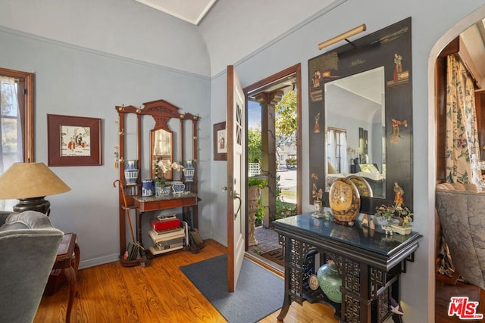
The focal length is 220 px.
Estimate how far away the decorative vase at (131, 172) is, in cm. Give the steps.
Edges: (131, 159), (131, 184)
Real size: about 33.0 cm
Apparent size = 184 - 159 = 25 px
Depth = focal length * real size / apparent size = 220 * 33.0 / 25 = 290.4 cm
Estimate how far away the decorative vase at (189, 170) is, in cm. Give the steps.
Edges: (188, 159), (188, 181)
Real size: about 32.5 cm
Apparent size = 181 - 159 = 22 px
Depth = focal length * real size / apparent size = 220 * 32.5 / 22 = 325.0 cm
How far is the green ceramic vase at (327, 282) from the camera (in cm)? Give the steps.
Edges: (323, 264), (338, 303)
Real size: about 30.3 cm
Apparent size = sqrt((338 - 323)^2 + (303 - 264)^2) = 42 px
Depth = focal length * real size / apparent size = 220 * 30.3 / 42 = 158.7 cm
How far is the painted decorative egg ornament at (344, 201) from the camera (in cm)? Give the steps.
Edges: (344, 177), (344, 224)
Real size: about 35.2 cm
Apparent size = 224 - 177 = 47 px
Depth = focal length * real size / apparent size = 220 * 35.2 / 47 = 164.8 cm
